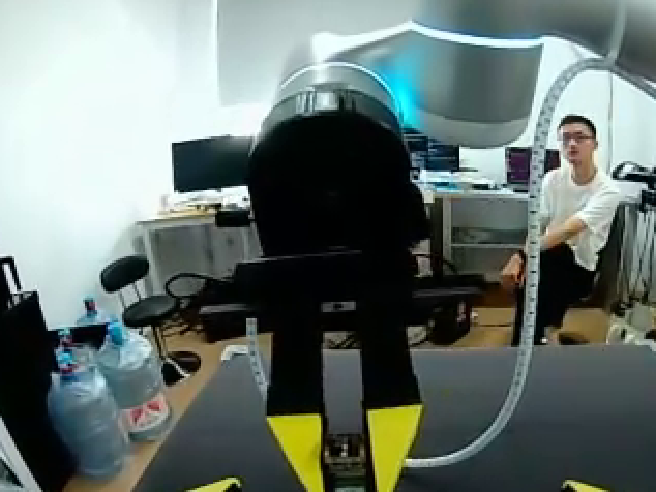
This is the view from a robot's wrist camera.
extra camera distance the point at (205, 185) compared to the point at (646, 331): 4.5 feet.
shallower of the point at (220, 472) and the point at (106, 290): The point at (220, 472).
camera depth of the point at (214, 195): 9.5 feet.
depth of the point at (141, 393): 5.2 feet.
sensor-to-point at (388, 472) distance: 0.5 feet.
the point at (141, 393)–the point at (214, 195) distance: 5.3 feet.
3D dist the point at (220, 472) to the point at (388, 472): 1.0 feet.
